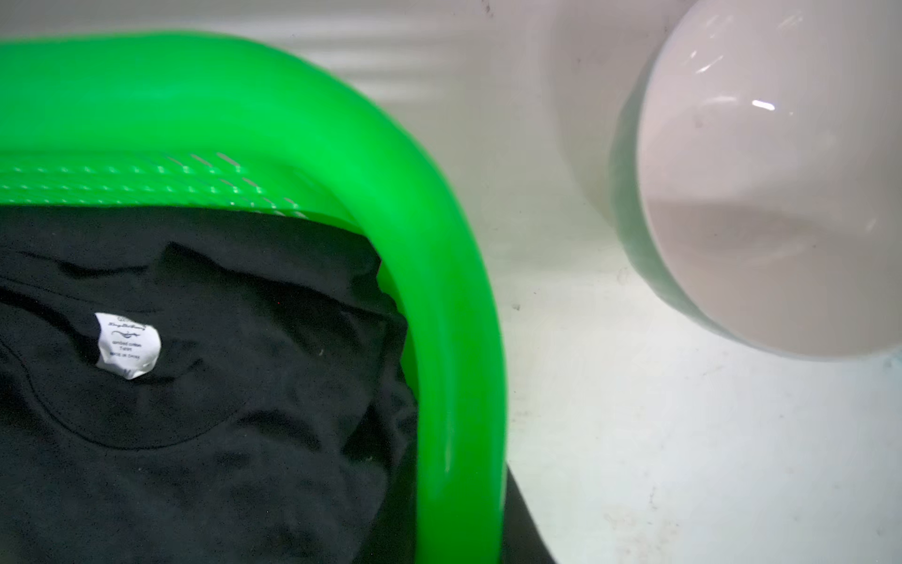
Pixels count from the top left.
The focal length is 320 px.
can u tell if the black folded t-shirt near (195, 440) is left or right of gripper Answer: Left
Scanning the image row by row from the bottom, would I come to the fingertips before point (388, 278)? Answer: Yes
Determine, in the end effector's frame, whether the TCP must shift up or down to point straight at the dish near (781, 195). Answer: Up
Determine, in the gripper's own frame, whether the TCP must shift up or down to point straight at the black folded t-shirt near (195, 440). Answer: Down
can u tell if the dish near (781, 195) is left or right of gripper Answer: Right
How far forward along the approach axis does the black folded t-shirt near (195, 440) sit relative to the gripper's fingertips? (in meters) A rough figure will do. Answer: 0.03 meters
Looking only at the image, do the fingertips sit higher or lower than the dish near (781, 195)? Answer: Lower
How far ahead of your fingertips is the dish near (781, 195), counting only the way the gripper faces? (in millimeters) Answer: 78 millimeters
